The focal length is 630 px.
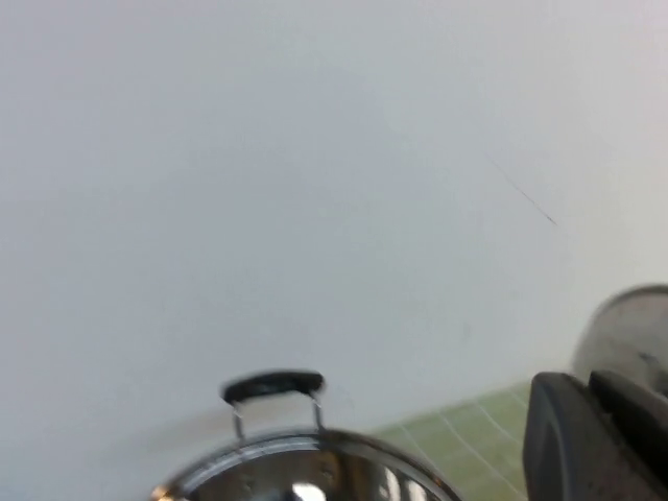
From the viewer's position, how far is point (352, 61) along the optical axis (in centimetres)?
47.9

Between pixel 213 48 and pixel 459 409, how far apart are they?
449 millimetres

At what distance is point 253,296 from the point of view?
1.737ft

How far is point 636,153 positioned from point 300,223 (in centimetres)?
35.9

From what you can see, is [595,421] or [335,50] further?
[335,50]

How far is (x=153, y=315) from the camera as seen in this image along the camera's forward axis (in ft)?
1.66

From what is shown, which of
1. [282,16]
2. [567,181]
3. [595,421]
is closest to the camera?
[595,421]

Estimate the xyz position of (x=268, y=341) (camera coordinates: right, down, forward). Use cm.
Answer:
(-5.4, 7.2, 55.1)

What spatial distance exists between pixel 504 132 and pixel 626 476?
521mm

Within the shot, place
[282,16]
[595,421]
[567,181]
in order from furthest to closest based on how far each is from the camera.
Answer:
[567,181]
[282,16]
[595,421]

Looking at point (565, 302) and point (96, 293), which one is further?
point (565, 302)

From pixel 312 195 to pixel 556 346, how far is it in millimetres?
358

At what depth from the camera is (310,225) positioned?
20.63 inches

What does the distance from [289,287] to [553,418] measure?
1.475 ft

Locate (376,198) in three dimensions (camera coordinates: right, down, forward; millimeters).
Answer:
(39, -52, 538)

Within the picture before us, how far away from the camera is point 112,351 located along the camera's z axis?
50.5cm

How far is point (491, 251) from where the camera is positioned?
0.61m

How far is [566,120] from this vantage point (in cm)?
58.6

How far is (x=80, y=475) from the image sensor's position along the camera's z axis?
54.3cm

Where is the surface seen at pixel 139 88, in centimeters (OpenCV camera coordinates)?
(-12.9, -11.6, 42.8)

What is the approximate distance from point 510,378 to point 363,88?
1.220ft

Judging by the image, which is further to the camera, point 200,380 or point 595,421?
point 200,380

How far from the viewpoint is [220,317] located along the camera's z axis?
1.728ft
